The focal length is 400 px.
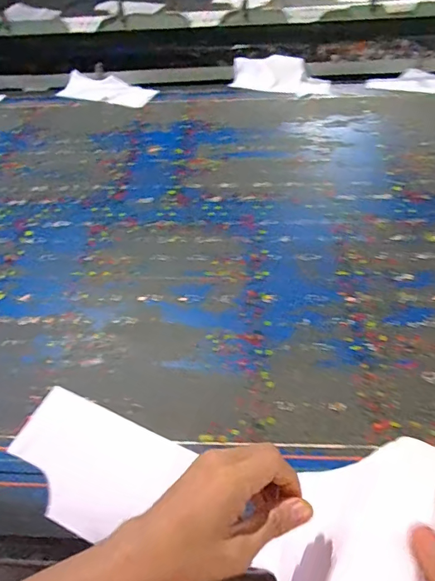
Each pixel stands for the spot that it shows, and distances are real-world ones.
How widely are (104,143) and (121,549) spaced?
3.471ft

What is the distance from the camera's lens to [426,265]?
0.76m

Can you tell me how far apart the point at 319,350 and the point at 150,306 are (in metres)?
0.30

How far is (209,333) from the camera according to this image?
68.5 centimetres

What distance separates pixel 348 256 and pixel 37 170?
30.94 inches

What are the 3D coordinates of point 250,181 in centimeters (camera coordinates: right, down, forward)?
(7.8, -25.6, 95.0)

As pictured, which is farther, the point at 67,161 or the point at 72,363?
the point at 67,161

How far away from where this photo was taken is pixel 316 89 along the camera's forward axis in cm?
123.4

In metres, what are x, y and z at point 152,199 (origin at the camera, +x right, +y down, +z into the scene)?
(-0.151, -0.212, 0.936)

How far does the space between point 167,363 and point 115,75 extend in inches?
47.20

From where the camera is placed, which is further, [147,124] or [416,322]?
[147,124]

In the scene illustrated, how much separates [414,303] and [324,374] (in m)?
0.22

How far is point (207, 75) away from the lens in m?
1.44

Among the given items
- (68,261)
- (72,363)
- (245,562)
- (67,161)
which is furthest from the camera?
(67,161)

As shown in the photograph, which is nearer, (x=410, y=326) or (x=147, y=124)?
(x=410, y=326)

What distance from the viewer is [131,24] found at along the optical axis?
72.31 inches

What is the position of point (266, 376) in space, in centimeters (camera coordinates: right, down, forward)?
(7.7, 13.6, 63.6)

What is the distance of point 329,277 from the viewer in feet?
2.48

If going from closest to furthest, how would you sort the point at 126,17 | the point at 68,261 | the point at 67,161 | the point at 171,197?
the point at 68,261 → the point at 171,197 → the point at 67,161 → the point at 126,17

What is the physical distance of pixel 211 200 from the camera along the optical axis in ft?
3.01

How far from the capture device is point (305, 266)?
0.77m

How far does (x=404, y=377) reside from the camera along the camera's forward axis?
0.62 m

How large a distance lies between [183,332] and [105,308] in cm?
15.7
